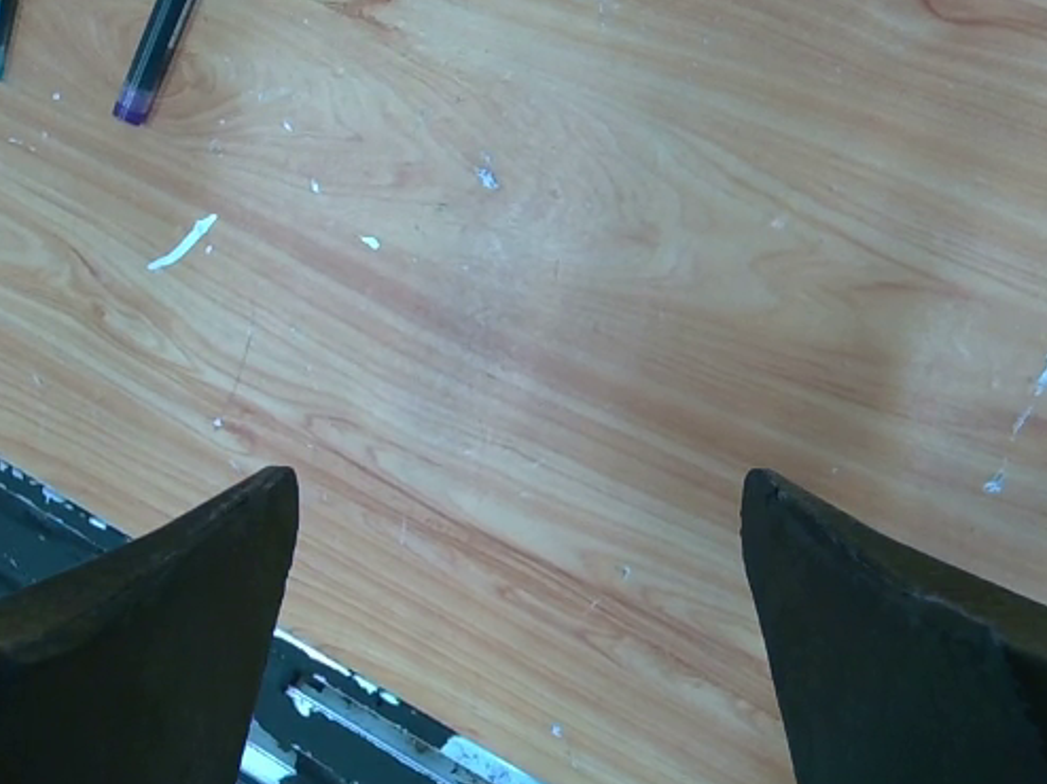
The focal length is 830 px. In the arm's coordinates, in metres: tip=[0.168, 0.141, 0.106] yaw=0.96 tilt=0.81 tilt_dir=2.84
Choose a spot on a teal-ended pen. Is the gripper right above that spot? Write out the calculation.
Teal-ended pen: at (1, 3)
Where the gripper would land: (601, 412)
Gap right in the picture ≈ -0.212 m
Gap up in the picture ≈ 0.134 m
Picture right, in the arm's axes = (cos(yaw), sin(yaw)) = (cos(0.96), sin(0.96)) = (0.574, 0.819)
Picture up, in the arm's axes = (-sin(yaw), cos(yaw)) = (-0.819, 0.574)
Move = gap right × picture right + gap up × picture up = -0.212 × (0.574, 0.819) + 0.134 × (-0.819, 0.574) = (-0.231, -0.097) m
Target = tip + move = (0.168, 0.141) + (-0.231, -0.097) = (-0.063, 0.044) m
Length of the move = √((-0.231)² + (-0.097)²) = 0.251 m
Lined up (within 0.02 m)? 0.251 ≥ 0.02, so no
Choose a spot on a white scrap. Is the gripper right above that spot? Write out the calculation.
White scrap: at (206, 223)
Where the gripper would land: (601, 412)
Gap right in the picture ≈ -0.135 m
Gap up in the picture ≈ 0.057 m
Picture right, in the arm's axes = (cos(yaw), sin(yaw)) = (cos(0.96), sin(0.96)) = (0.574, 0.819)
Picture up, in the arm's axes = (-sin(yaw), cos(yaw)) = (-0.819, 0.574)
Move = gap right × picture right + gap up × picture up = -0.135 × (0.574, 0.819) + 0.057 × (-0.819, 0.574) = (-0.124, -0.078) m
Target = tip + move = (0.168, 0.141) + (-0.124, -0.078) = (0.044, 0.063) m
Length of the move = √((-0.124)² + (-0.078)²) = 0.146 m
Lined up (within 0.02 m)? 0.146 ≥ 0.02, so no
